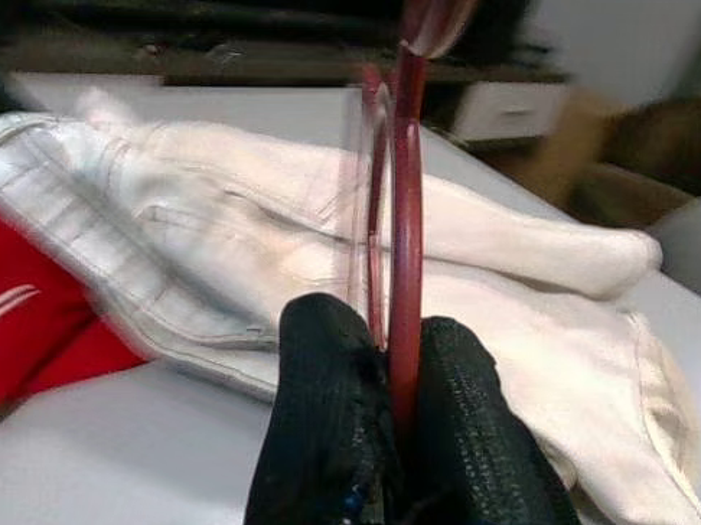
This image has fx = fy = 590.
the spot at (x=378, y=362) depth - 74 millimeters
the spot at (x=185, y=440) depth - 326 millimeters
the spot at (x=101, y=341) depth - 352 millimeters
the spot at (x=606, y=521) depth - 354 millimeters
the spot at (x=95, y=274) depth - 334 millimeters
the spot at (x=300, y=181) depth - 418 millimeters
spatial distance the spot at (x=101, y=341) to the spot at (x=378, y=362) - 319 millimeters
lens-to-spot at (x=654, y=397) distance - 416 millimeters
